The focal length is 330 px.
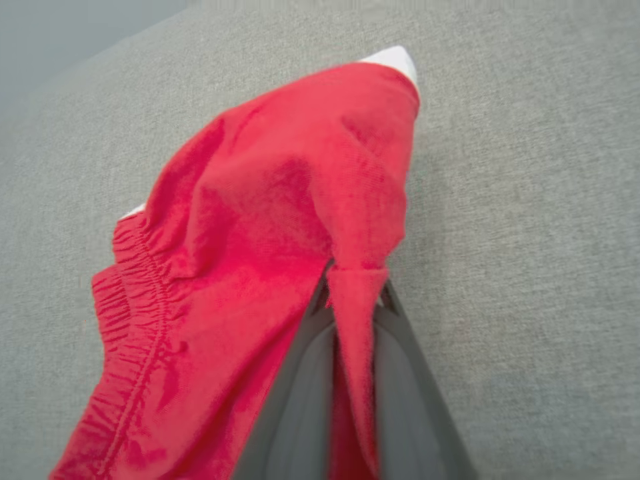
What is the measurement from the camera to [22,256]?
258mm

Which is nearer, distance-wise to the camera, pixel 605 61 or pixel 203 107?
pixel 605 61

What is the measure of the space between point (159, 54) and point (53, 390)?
0.887 ft

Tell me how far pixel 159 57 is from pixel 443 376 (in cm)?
32.6

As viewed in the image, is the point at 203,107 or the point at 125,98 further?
the point at 125,98

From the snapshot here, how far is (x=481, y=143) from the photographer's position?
0.150 meters

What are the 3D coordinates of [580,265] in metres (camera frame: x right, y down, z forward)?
(0.103, 0.010, 0.122)

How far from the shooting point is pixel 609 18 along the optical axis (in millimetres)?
147

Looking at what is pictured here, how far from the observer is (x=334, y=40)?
210mm

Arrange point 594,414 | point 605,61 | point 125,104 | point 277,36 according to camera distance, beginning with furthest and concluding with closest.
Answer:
point 125,104 → point 277,36 → point 605,61 → point 594,414

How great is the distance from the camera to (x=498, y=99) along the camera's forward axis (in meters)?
0.154

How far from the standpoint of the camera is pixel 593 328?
0.115 m

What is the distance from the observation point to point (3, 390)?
0.741 ft

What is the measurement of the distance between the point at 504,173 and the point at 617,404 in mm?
99

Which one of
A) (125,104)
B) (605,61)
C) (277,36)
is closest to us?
(605,61)

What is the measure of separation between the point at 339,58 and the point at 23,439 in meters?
0.311

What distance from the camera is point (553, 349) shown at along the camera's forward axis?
11.9 centimetres

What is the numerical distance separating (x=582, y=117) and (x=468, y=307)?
10.0cm

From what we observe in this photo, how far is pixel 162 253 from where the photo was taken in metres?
0.156

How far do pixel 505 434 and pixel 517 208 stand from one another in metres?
0.091

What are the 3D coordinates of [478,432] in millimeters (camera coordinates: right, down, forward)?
(61, 74, 122)

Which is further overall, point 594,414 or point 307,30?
point 307,30

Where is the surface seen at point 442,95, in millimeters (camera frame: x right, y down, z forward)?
(64, -75, 166)
